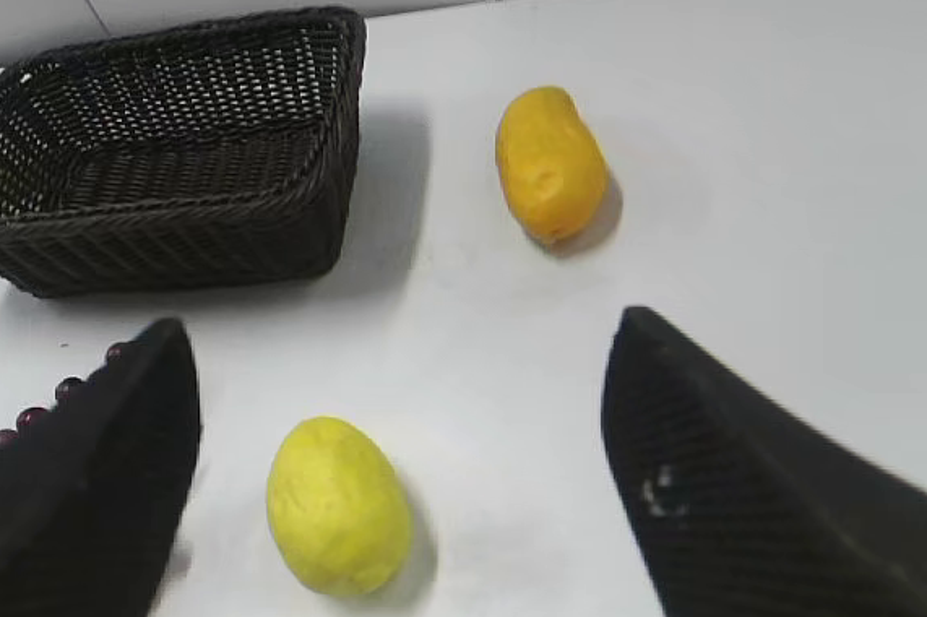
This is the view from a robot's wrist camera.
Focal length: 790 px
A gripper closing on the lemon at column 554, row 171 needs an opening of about 59 millimeters.
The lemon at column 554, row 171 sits 442 millimeters from the camera.
